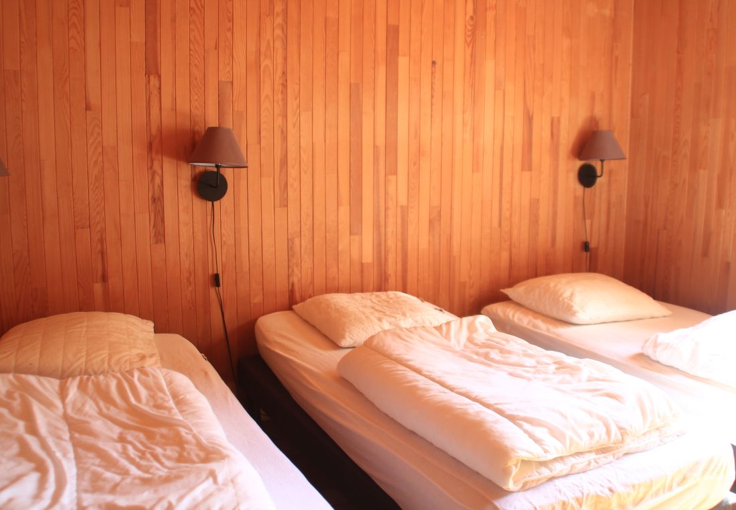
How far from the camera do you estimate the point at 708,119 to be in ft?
11.6

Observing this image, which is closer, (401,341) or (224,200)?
(401,341)

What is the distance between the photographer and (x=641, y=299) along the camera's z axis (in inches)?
131

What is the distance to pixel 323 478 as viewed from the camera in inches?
101

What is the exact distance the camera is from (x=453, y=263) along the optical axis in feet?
11.8

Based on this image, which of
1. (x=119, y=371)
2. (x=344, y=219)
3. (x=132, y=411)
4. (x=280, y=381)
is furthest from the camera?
(x=344, y=219)

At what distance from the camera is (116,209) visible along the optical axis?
9.22 ft

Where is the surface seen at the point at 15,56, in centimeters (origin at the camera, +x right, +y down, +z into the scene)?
(-146, -82, 258)

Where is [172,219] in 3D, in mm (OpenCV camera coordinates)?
(-910, -164, 2916)

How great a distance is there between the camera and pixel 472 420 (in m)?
1.76

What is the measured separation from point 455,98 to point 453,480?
2.29 meters

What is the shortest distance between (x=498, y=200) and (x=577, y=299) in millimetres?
772

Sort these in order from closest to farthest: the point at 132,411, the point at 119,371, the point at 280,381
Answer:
1. the point at 132,411
2. the point at 119,371
3. the point at 280,381

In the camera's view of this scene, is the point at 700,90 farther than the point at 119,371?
Yes

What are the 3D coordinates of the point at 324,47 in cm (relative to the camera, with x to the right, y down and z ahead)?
(-22, -103, 312)

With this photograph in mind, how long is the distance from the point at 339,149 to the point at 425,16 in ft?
2.85

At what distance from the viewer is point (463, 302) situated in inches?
144

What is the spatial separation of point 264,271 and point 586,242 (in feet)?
6.72

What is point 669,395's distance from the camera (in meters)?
2.44

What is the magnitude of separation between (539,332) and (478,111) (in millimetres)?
1276

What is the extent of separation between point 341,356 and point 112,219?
3.93 feet

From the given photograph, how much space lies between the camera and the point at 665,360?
101 inches
